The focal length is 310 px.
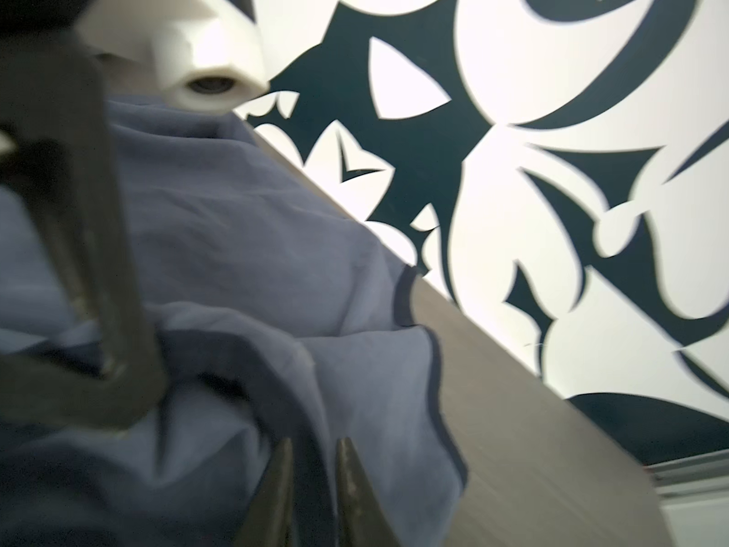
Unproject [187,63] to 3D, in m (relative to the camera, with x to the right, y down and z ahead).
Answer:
(-0.055, -0.061, 0.087)

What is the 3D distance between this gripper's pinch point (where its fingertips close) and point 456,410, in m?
0.263

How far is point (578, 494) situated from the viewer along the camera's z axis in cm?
35.5

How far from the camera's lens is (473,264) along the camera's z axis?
445mm

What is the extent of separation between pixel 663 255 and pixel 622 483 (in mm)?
254

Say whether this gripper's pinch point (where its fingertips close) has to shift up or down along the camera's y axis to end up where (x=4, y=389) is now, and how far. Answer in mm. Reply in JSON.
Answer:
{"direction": "up", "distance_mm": 31}

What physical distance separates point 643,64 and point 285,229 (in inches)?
13.91

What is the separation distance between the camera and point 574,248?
15.76 inches

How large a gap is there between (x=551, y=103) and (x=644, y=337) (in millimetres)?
280

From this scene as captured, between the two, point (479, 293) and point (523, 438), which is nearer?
point (523, 438)

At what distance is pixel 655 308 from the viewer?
401mm

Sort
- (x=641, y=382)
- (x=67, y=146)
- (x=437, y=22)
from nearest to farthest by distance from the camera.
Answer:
1. (x=67, y=146)
2. (x=437, y=22)
3. (x=641, y=382)

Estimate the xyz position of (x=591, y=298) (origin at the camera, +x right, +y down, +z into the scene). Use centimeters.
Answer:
(27.0, 2.8, 41.8)

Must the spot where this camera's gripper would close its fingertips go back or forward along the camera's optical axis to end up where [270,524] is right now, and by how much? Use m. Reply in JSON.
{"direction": "back", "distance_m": 0.032}

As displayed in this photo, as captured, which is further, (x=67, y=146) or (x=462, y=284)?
(x=462, y=284)

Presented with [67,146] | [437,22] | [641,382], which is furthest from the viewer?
[641,382]

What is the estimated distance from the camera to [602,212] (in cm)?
37.6

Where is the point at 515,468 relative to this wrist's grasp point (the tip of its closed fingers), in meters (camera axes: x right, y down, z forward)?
(0.159, 0.126, 0.228)

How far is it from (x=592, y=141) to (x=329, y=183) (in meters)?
0.304

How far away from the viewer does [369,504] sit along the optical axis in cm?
7.1

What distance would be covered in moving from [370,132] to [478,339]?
0.291 m

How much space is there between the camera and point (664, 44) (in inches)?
12.11

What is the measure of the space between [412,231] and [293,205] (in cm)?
18.8

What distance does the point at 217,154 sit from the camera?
316mm

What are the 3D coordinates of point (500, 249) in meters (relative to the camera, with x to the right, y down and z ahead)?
(0.170, -0.029, 0.426)

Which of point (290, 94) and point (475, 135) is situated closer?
point (475, 135)

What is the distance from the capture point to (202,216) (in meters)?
0.271
